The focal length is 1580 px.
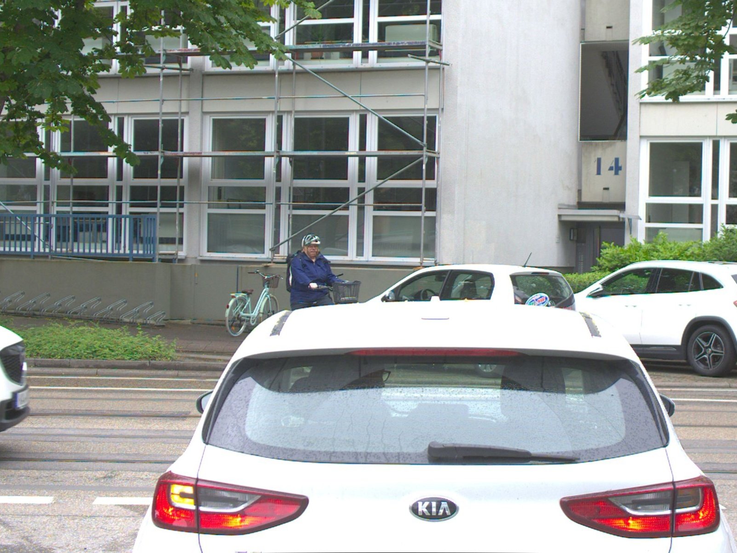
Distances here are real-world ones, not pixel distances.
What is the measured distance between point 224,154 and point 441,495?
89.9 ft

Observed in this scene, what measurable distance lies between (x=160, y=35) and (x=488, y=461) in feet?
78.3

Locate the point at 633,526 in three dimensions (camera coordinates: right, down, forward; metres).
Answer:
(0.69, 0.64, 4.10)

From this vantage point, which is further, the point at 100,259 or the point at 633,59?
the point at 633,59

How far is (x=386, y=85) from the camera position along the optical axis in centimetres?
3033

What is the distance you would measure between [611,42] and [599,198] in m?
3.61

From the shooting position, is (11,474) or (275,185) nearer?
(11,474)

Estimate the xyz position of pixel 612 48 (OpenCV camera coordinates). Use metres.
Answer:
(5.87, -5.44, 37.85)

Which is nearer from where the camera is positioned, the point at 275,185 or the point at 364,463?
the point at 364,463

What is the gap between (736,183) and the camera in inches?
1362

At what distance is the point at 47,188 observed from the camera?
118ft

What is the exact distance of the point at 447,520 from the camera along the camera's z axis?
4032 millimetres

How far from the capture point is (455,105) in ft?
97.4

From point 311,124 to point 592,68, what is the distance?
6700mm

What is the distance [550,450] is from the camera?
4.08 m

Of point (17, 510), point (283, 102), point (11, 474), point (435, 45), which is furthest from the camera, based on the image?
point (283, 102)

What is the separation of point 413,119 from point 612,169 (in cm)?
602

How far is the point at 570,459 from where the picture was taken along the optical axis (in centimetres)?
421

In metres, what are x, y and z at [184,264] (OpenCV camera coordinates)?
(-3.59, -0.23, 30.83)

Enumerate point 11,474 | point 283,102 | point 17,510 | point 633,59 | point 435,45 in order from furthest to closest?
point 633,59
point 283,102
point 435,45
point 11,474
point 17,510

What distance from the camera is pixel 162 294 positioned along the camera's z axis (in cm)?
3051

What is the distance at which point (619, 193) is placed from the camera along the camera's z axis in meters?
36.4

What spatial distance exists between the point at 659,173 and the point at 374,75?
8.20 meters
